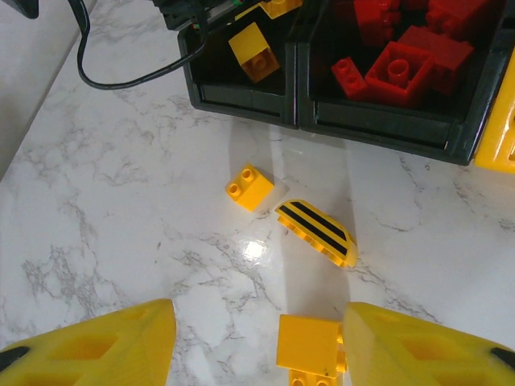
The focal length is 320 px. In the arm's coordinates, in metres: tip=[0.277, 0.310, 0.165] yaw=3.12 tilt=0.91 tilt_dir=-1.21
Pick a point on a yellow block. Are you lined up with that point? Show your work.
Yellow block: at (310, 346)
Going straight down, the gripper lands at: (354, 322)
Gap right in the image: about -0.023 m
Gap up in the image: about -0.013 m
Image right, in the arm's axes = (cos(yaw), sin(yaw)) = (cos(3.12), sin(3.12)) = (-1.000, 0.022)
Image up, in the arm's axes = (-sin(yaw), cos(yaw)) = (-0.022, -1.000)
Move = gap right * image right + gap up * image up = -0.023 * (-1.000, 0.022) + (-0.013) * (-0.022, -1.000) = (0.023, 0.012) m
New position = tip + move = (0.277, 0.310) + (0.023, 0.012) = (0.300, 0.322) m
Distance to move = sqrt(0.023^2 + 0.012^2) = 0.026 m
Lined up (within 0.02 m)? 0.026 >= 0.02, so no
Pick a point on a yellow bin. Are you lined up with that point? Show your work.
Yellow bin: at (500, 136)
Going straight down, the gripper lands at: (354, 322)
Gap right in the image: about 0.098 m
Gap up in the image: about 0.095 m
Image right, in the arm's axes = (cos(yaw), sin(yaw)) = (cos(3.12), sin(3.12)) = (-1.000, 0.022)
Image up, in the arm's axes = (-sin(yaw), cos(yaw)) = (-0.022, -1.000)
Move = gap right * image right + gap up * image up = 0.098 * (-1.000, 0.022) + 0.095 * (-0.022, -1.000) = (-0.100, -0.093) m
New position = tip + move = (0.277, 0.310) + (-0.100, -0.093) = (0.177, 0.217) m
Distance to move = sqrt((-0.100)^2 + (-0.093)^2) = 0.137 m
Lined up (within 0.02 m)? 0.137 >= 0.02, so no
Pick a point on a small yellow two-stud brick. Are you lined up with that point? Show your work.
Small yellow two-stud brick: at (249, 186)
Going straight down, the gripper lands at: (354, 322)
Gap right in the image: about -0.065 m
Gap up in the image: about 0.102 m
Image right, in the arm's axes = (cos(yaw), sin(yaw)) = (cos(3.12), sin(3.12)) = (-1.000, 0.022)
Image up, in the arm's axes = (-sin(yaw), cos(yaw)) = (-0.022, -1.000)
Move = gap right * image right + gap up * image up = -0.065 * (-1.000, 0.022) + 0.102 * (-0.022, -1.000) = (0.063, -0.103) m
New position = tip + move = (0.277, 0.310) + (0.063, -0.103) = (0.340, 0.207) m
Distance to move = sqrt(0.063^2 + (-0.103)^2) = 0.121 m
Lined up (within 0.02 m)? 0.121 >= 0.02, so no
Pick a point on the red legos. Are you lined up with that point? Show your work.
Red legos: at (402, 64)
Going straight down, the gripper lands at: (354, 322)
Gap right in the image: about 0.059 m
Gap up in the image: about 0.163 m
Image right, in the arm's axes = (cos(yaw), sin(yaw)) = (cos(3.12), sin(3.12)) = (-1.000, 0.022)
Image up, in the arm's axes = (-sin(yaw), cos(yaw)) = (-0.022, -1.000)
Move = gap right * image right + gap up * image up = 0.059 * (-1.000, 0.022) + 0.163 * (-0.022, -1.000) = (-0.063, -0.162) m
New position = tip + move = (0.277, 0.310) + (-0.063, -0.162) = (0.214, 0.148) m
Distance to move = sqrt((-0.063)^2 + (-0.162)^2) = 0.174 m
Lined up (within 0.02 m)? 0.174 >= 0.02, so no
